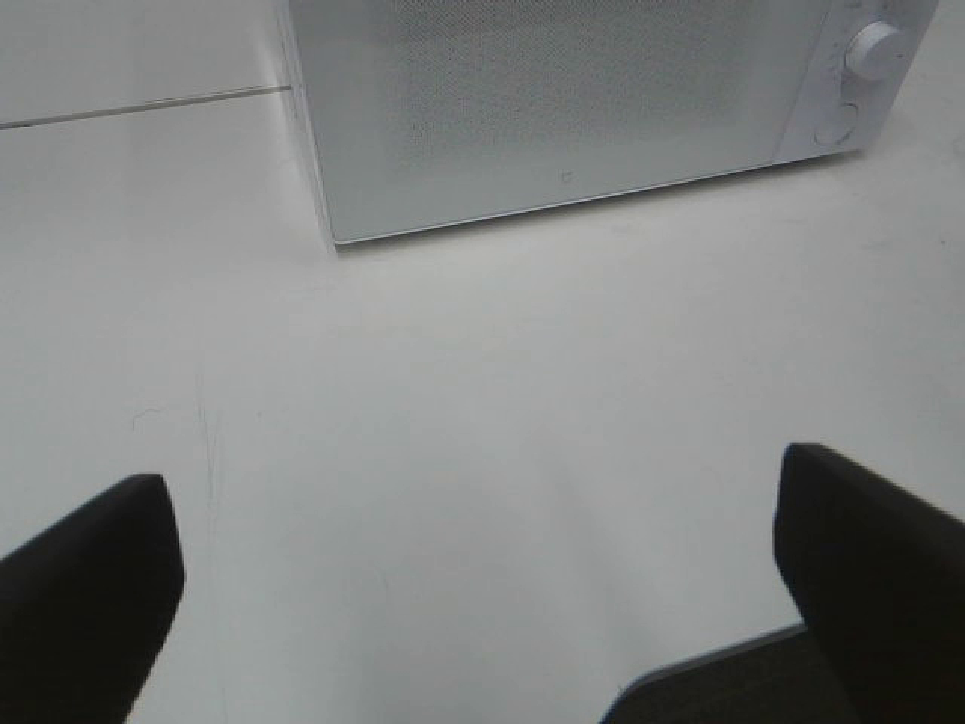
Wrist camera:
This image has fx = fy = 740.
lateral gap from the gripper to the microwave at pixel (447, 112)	1.5 cm to the left
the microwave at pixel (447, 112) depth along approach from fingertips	37.9 cm
